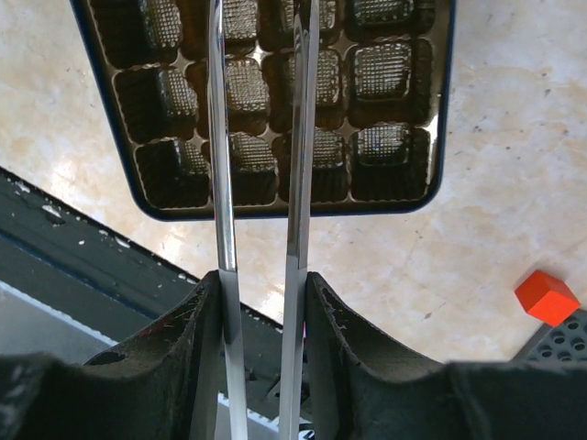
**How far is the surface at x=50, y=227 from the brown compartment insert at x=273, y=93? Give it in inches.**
~9.7 in

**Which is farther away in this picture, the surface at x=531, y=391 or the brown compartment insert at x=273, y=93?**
The brown compartment insert at x=273, y=93

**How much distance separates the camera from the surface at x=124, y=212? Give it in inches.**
~12.7 in

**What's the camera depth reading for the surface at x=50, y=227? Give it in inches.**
~13.3 in

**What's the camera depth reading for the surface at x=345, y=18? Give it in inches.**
~8.0 in

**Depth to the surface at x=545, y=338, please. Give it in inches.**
~12.4 in

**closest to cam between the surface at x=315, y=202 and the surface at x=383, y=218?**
The surface at x=315, y=202

